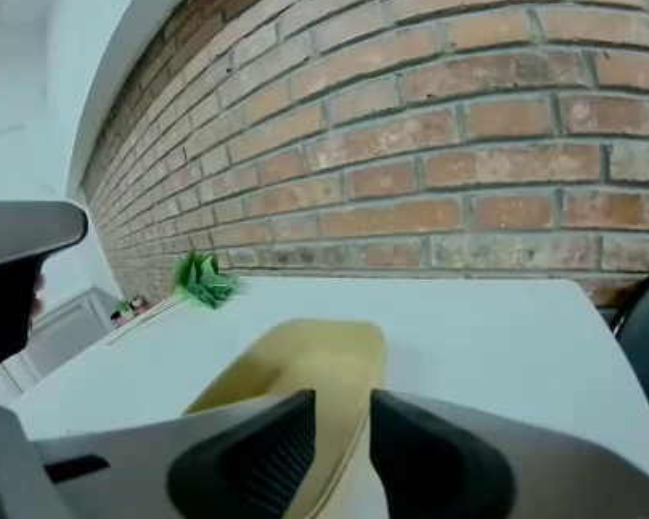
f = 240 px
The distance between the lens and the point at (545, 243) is 24.4 centimeters.
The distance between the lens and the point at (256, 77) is 37.5 centimeters.
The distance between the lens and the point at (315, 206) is 41.2 centimeters.
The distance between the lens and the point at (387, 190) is 33.7 centimeters.
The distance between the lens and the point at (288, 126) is 38.0 centimeters.
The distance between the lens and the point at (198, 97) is 46.3 centimeters.
